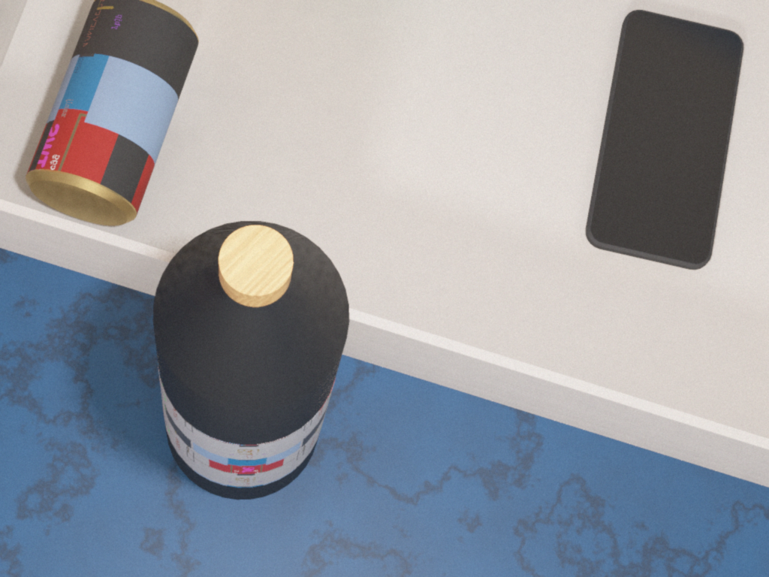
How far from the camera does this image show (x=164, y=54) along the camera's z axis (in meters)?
0.99

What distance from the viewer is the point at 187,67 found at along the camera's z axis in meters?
1.01

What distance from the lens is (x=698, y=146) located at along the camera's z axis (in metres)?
1.06

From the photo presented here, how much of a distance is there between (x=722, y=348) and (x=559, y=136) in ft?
0.54

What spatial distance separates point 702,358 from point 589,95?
17.8 centimetres

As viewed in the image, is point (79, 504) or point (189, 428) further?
point (79, 504)

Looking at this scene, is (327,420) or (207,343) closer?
(207,343)

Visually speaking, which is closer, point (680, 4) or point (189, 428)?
point (189, 428)

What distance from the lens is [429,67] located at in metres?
1.07

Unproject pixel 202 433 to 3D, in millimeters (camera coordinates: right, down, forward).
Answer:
(-88, 70, 838)

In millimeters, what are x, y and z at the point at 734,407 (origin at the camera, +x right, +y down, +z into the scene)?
(207, 70, 1027)

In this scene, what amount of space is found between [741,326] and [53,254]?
409 mm

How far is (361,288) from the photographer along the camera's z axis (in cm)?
102.6

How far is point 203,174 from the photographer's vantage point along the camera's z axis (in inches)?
40.82

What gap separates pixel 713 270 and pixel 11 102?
43.4cm

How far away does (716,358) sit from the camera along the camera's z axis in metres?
1.03

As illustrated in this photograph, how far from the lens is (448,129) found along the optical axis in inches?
41.74
